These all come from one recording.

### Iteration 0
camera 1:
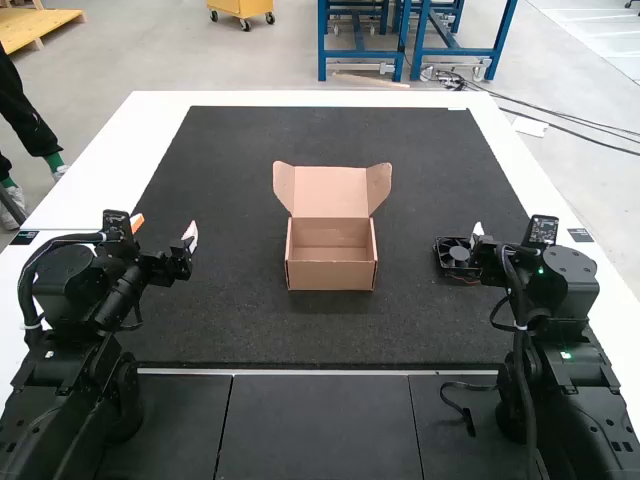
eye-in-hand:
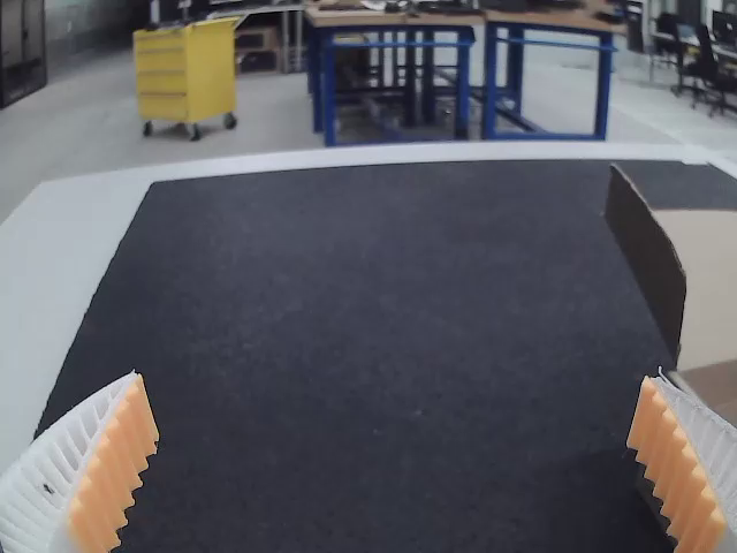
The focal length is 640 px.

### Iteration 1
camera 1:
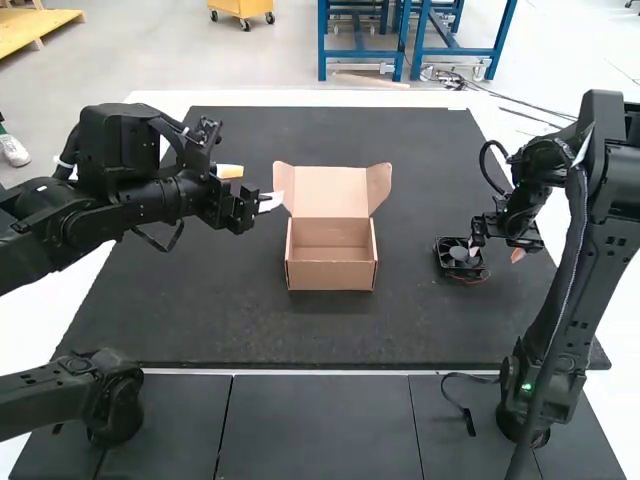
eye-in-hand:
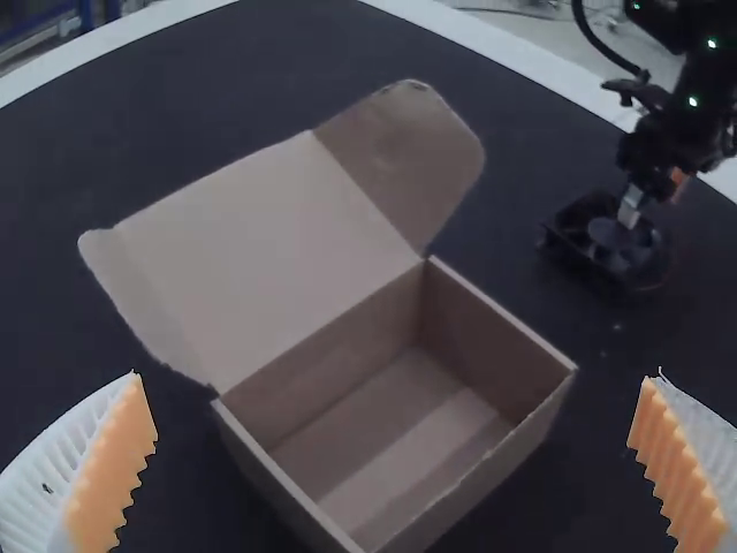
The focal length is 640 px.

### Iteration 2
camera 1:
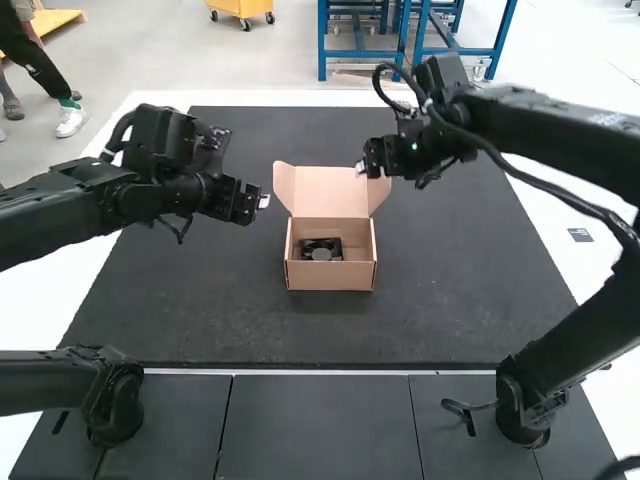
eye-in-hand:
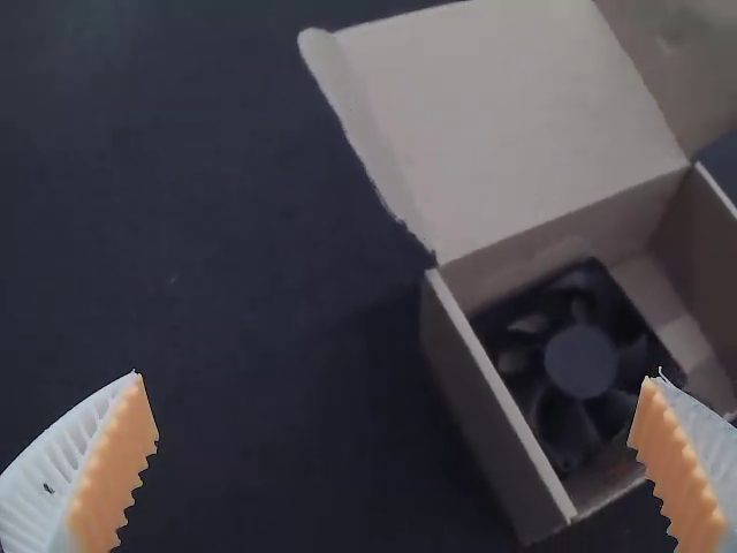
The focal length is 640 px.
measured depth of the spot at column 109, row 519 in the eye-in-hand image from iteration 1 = 0.105 m
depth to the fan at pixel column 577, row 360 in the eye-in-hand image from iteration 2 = 0.317 m
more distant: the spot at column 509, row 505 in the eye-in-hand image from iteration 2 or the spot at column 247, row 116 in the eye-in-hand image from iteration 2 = The spot at column 247, row 116 in the eye-in-hand image from iteration 2
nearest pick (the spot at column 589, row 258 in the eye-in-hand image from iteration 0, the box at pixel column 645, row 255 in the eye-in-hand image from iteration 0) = The box at pixel column 645, row 255 in the eye-in-hand image from iteration 0
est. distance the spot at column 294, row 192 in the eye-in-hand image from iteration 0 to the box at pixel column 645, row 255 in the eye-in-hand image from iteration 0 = 0.625 m
